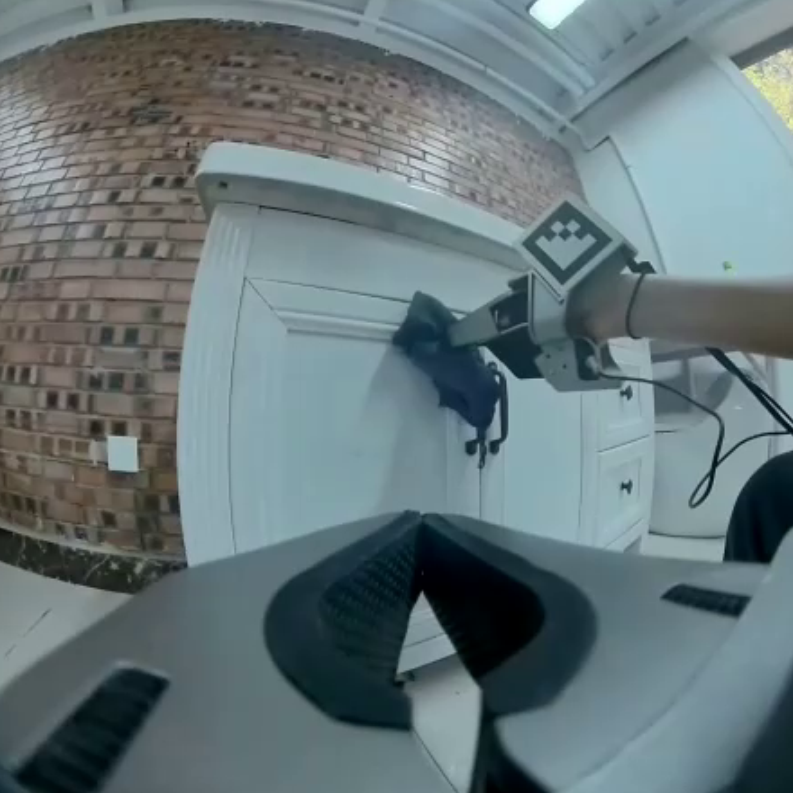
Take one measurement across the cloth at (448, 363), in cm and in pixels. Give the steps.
Actual size ≈ 15.3 cm
Endpoints: (408, 310), (492, 419)
Size in pixels = √((492 - 408)² + (419 - 310)²) = 138 px
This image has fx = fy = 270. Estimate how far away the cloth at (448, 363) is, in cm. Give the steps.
Depth = focal length × actual size / size in pixels = 270 × 15.3 / 138 = 29.9 cm
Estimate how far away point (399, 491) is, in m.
0.335
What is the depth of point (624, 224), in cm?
148.4
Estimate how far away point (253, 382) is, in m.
0.275
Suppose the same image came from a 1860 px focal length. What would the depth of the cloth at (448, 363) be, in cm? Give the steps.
Depth = focal length × actual size / size in pixels = 1860 × 15.3 / 138 = 206.2 cm
